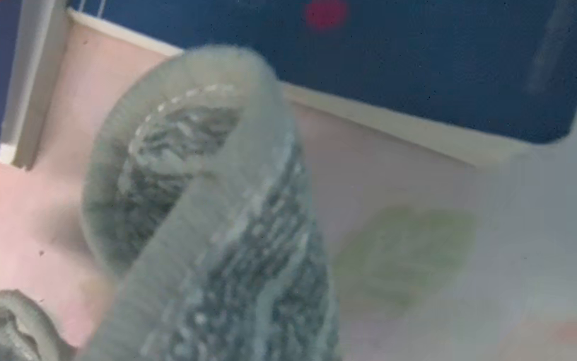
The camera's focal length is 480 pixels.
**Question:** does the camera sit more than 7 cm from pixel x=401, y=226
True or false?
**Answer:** true

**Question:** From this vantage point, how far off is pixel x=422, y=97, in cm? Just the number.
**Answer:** 14.2

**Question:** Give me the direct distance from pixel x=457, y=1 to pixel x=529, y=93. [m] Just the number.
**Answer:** 0.028

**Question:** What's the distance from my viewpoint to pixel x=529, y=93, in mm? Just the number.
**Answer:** 143

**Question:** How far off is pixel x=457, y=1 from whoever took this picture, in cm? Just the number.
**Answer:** 14.7

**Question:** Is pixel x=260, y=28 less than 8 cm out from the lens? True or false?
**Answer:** false

